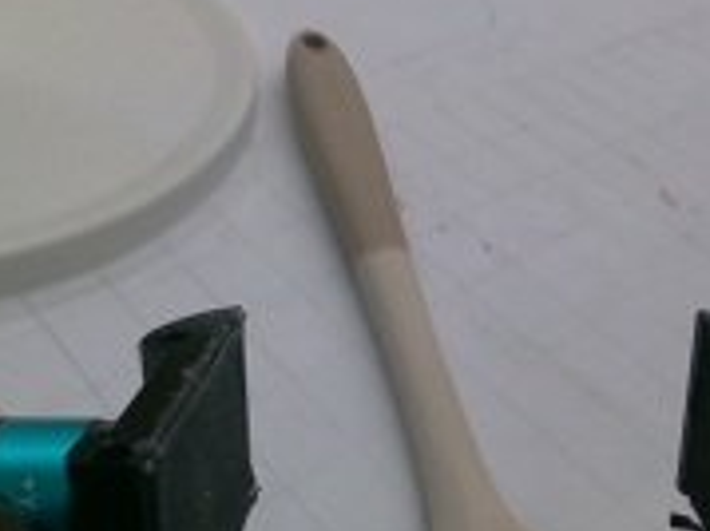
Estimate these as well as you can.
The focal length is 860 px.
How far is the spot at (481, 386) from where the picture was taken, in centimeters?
21.2 centimeters
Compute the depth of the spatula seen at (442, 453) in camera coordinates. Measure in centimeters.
19.1 centimeters
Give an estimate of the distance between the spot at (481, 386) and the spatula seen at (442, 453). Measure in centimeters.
2.7 centimeters
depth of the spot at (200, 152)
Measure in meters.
0.254 meters
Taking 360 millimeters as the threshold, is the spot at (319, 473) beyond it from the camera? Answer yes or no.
no
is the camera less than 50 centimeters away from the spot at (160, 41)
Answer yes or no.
yes
